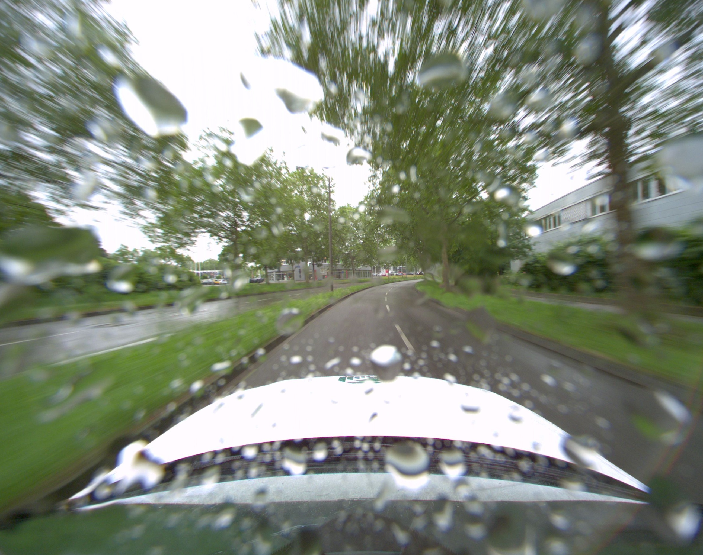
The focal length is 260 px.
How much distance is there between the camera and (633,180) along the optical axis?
5729mm

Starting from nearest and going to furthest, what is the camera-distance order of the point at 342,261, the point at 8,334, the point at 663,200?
the point at 8,334, the point at 663,200, the point at 342,261

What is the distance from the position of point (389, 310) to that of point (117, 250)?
64.1 metres

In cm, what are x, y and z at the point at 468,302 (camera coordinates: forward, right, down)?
(1225, 523, 123)

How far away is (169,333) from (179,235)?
21692 millimetres

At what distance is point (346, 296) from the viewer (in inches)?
782

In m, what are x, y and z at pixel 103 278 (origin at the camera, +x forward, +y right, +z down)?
(22.11, -21.28, 0.26)

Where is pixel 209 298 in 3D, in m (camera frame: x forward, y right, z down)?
(17.92, -10.01, 1.54)

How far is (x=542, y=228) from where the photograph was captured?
3834 centimetres

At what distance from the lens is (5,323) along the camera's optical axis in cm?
848

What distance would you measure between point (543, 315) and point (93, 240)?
62.6 m

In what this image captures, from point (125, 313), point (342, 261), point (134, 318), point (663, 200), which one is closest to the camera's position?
point (134, 318)

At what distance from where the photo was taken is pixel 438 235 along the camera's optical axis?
22.8 metres

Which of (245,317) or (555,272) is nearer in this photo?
(245,317)

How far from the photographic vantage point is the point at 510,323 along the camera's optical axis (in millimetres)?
7611

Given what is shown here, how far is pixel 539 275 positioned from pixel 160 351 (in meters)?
23.4

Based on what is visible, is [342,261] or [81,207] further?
[342,261]

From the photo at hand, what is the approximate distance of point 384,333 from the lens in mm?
7205

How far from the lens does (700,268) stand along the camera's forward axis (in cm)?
965

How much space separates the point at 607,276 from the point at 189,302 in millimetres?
23801

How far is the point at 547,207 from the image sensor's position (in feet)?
110

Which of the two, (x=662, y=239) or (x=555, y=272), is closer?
(x=662, y=239)

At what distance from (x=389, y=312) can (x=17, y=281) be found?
22.8 meters
